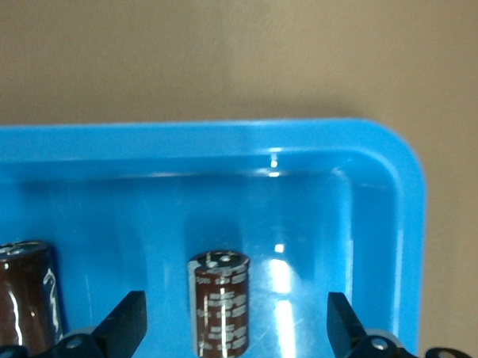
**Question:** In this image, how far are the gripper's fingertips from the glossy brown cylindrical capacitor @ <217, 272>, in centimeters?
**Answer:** 4 centimeters

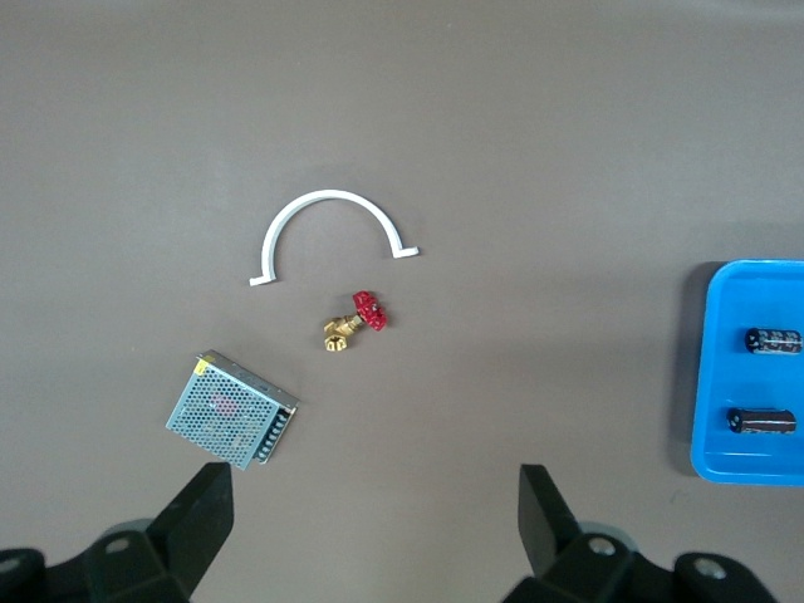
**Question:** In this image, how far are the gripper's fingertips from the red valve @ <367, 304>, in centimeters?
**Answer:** 39 centimeters

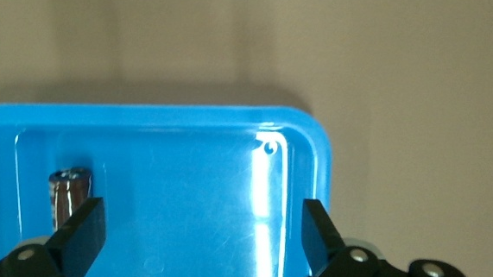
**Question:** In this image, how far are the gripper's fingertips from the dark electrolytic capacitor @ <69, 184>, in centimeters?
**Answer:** 12 centimeters

